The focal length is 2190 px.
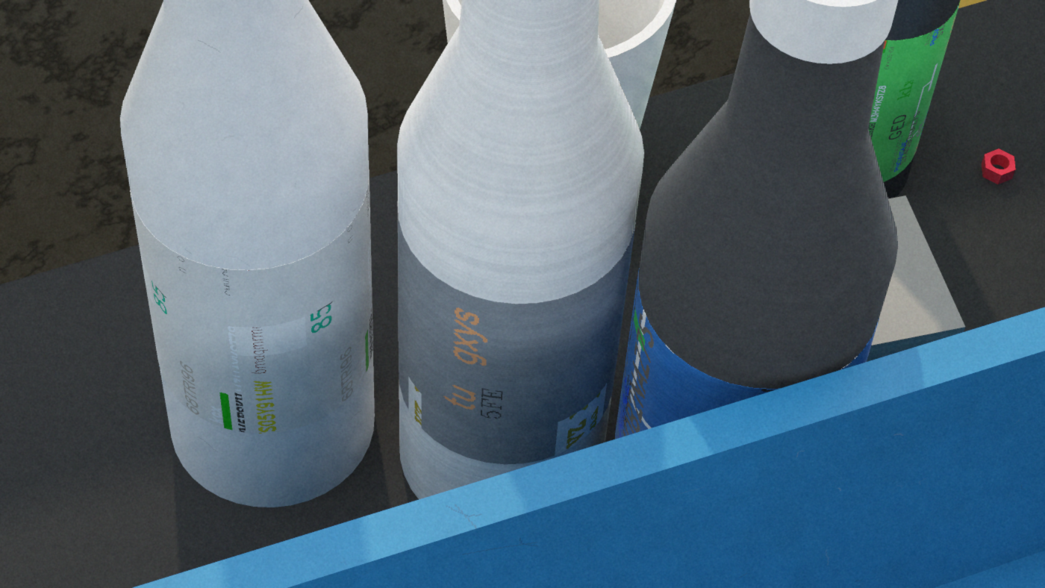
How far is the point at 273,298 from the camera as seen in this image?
547mm

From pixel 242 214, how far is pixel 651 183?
216 mm

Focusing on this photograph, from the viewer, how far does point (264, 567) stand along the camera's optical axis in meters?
0.483

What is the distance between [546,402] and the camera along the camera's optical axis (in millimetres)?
572

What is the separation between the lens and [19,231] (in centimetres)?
106.3

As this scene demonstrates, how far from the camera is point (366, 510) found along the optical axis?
2.067 feet

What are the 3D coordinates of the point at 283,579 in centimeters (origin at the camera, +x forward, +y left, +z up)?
(48.1, 5.3, -6.3)

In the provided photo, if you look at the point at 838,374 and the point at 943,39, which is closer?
the point at 838,374

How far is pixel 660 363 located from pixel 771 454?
38mm

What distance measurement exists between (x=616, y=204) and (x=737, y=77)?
5.8 centimetres

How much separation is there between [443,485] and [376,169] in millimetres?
537

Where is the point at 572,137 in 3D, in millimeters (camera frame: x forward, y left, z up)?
(502, -11, 36)

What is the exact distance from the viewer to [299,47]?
0.502 metres

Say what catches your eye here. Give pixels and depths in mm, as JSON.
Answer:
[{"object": "bottle", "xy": [767, 224], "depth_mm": 487}]

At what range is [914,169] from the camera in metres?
0.713

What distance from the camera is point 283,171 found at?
1.687 feet

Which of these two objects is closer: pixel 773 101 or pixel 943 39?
pixel 773 101

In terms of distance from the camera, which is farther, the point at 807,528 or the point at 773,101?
the point at 807,528
